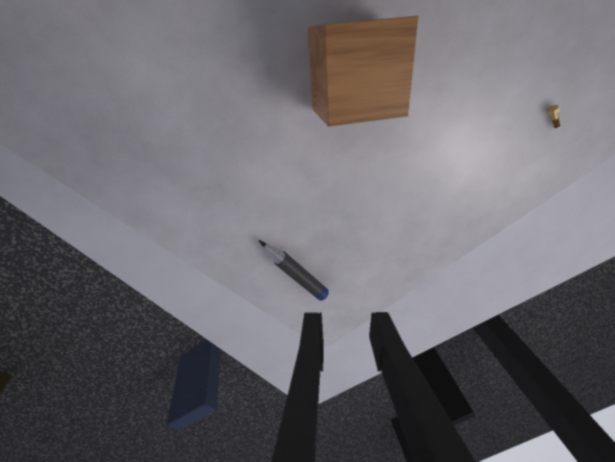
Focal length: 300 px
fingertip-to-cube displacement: 1.1 centimeters right / 12.6 centimeters up / 6.5 centimeters forward
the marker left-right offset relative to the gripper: 3.1 centimeters left
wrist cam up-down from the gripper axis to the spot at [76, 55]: 13.5 centimeters up
